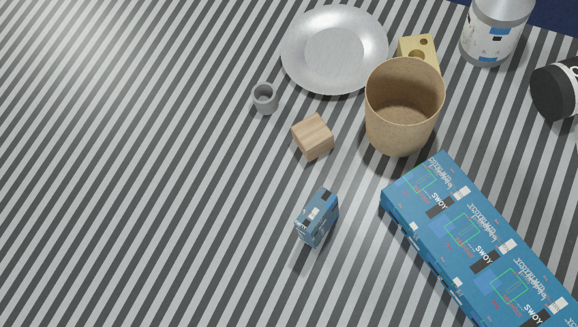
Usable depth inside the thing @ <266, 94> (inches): 1.0 inches
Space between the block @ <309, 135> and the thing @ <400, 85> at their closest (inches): 1.7 inches
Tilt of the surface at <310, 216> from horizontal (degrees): 0°
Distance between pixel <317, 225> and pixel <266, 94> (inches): 8.9 inches
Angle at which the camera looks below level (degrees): 67°
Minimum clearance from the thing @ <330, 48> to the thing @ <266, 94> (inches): 1.2 inches
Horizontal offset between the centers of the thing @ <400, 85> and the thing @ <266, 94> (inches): 7.1 inches
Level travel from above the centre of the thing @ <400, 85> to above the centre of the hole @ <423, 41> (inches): 4.3 inches
